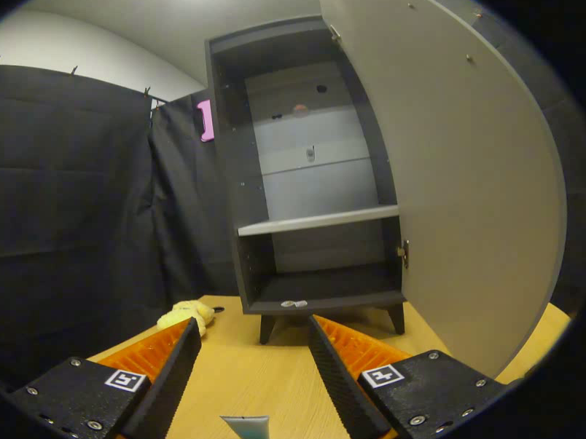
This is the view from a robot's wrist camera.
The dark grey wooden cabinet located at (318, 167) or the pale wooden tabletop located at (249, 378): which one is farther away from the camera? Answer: the dark grey wooden cabinet
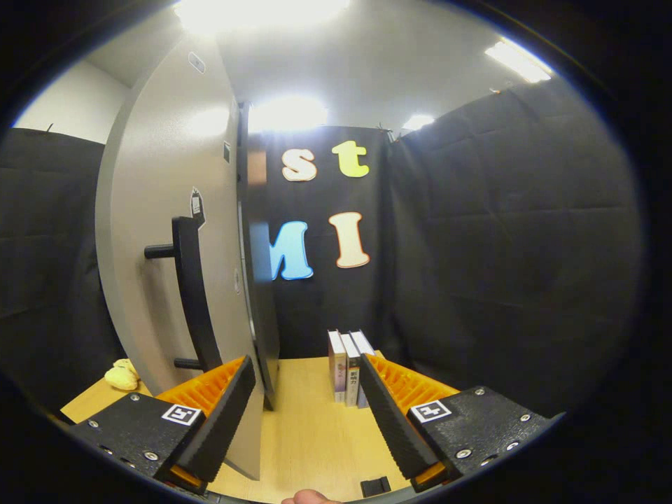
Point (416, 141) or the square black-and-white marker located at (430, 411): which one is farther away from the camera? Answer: point (416, 141)
